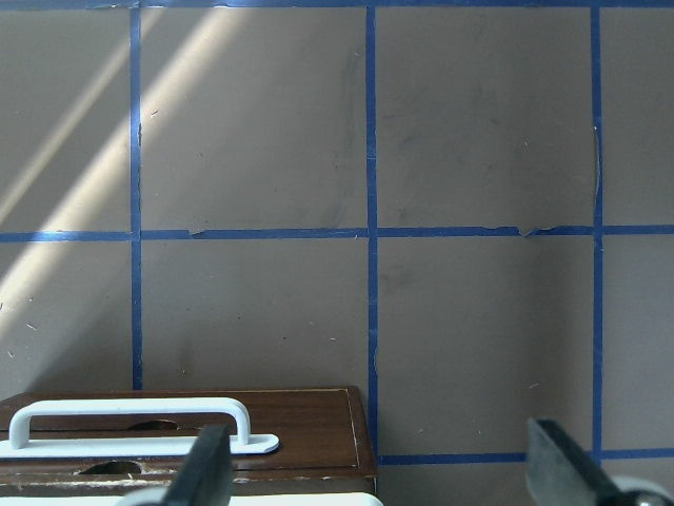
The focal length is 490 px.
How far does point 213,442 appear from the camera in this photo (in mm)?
133

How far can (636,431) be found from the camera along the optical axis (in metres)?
0.510

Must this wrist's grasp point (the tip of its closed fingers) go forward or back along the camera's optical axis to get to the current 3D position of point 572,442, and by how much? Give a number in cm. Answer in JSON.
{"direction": "back", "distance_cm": 3.0}

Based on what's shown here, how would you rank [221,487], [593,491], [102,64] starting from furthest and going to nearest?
[102,64]
[221,487]
[593,491]

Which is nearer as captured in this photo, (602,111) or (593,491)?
(593,491)

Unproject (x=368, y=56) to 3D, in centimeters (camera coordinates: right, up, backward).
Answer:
(3.0, 20.2, -49.7)

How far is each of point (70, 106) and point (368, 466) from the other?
0.444 metres

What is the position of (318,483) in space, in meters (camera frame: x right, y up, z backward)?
(-0.012, -0.138, -0.295)

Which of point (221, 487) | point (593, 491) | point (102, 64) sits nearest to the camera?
point (593, 491)

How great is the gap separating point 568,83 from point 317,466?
0.441 m

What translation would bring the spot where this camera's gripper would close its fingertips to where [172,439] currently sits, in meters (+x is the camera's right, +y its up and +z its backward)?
(-0.133, -0.076, -0.196)

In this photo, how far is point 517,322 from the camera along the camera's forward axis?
0.504m

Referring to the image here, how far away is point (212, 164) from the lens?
49.5cm

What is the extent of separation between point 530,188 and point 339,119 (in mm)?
208

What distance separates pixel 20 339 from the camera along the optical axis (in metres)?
0.495

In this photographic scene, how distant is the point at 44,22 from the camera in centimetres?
49.0

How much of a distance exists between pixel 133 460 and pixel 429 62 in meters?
0.440

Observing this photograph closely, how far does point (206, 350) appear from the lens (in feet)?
1.636

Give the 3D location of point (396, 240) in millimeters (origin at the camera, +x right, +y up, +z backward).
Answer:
(59, 14, -500)

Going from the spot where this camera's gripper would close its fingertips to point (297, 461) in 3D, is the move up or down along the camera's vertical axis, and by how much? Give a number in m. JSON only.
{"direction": "down", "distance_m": 0.079}

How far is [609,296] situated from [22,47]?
65.1cm

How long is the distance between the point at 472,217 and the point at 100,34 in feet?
1.378

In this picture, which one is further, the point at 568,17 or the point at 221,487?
the point at 568,17

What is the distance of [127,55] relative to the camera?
19.39 inches

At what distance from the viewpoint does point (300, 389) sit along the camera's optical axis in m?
0.492

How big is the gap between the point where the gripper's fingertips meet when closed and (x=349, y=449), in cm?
19.7
